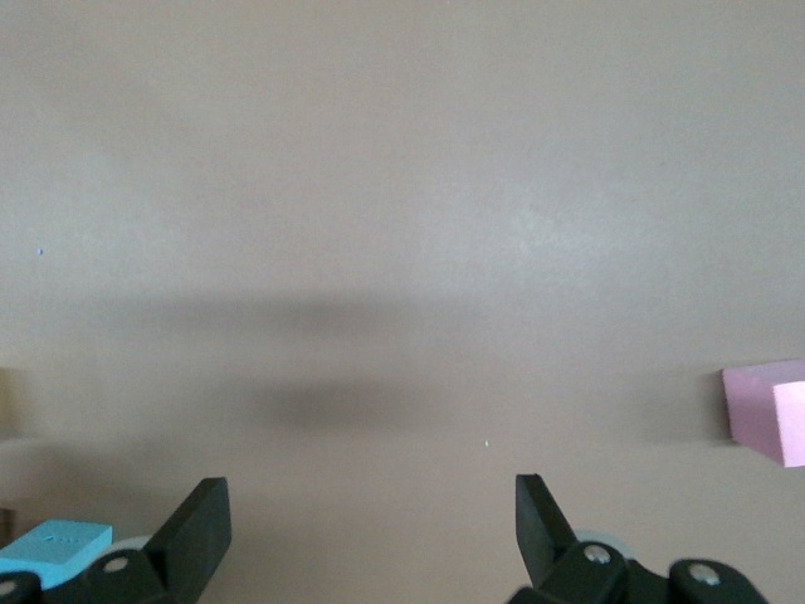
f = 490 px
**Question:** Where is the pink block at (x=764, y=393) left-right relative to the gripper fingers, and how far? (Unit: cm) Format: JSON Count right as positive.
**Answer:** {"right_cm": 26.7}

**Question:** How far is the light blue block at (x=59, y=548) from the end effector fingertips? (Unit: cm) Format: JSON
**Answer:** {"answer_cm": 38.1}

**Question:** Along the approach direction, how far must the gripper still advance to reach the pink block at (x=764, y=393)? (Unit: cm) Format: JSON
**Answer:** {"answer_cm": 17.5}

